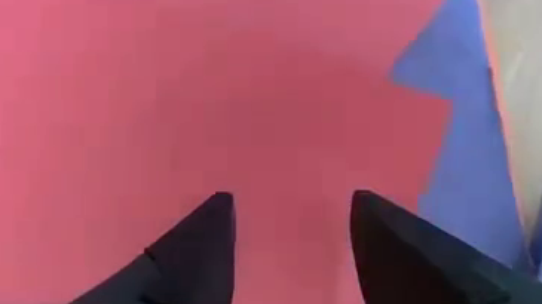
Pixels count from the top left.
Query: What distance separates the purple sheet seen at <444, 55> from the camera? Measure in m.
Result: 0.134 m
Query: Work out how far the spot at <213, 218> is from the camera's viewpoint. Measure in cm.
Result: 8.8 cm
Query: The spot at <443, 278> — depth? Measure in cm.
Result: 6.8 cm
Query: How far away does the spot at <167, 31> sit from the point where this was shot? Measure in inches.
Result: 4.8 in
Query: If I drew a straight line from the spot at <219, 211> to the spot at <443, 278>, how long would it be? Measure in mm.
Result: 42 mm
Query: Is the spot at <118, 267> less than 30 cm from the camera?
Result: yes
